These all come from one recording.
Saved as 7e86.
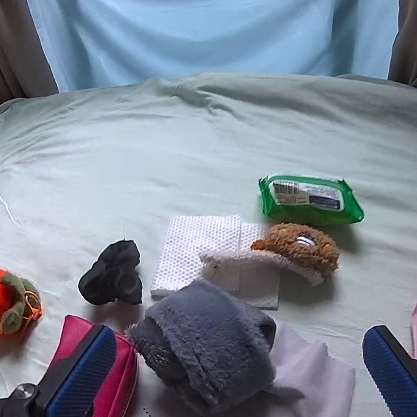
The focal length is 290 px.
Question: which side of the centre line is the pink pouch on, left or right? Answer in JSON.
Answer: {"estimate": "left"}

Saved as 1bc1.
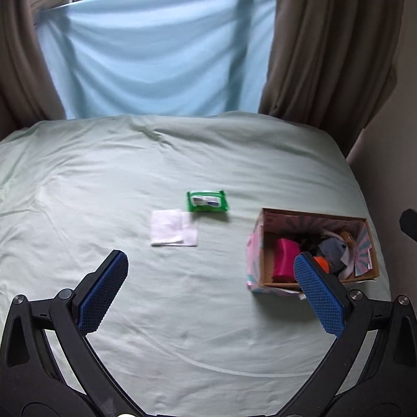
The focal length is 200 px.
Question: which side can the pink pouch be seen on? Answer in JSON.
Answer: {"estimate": "right"}

